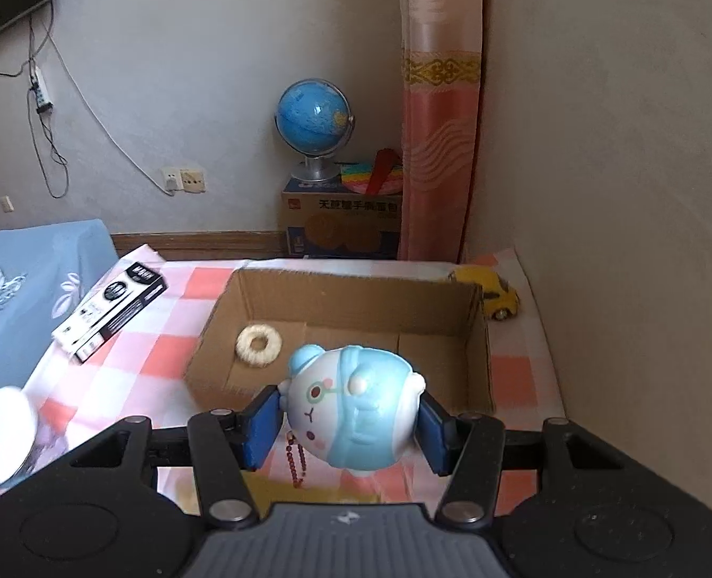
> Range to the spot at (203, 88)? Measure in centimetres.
Somewhere near 106.4 centimetres.
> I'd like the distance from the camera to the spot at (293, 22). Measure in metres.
Looks like 0.929 metres.
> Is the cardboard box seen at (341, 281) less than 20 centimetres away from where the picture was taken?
no
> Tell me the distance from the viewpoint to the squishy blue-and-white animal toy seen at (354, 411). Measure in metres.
Its depth is about 0.111 metres.
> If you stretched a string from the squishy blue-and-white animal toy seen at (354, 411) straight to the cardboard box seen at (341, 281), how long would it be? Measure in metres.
~0.247 metres
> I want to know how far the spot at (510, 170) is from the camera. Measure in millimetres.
I'd say 533 millimetres.
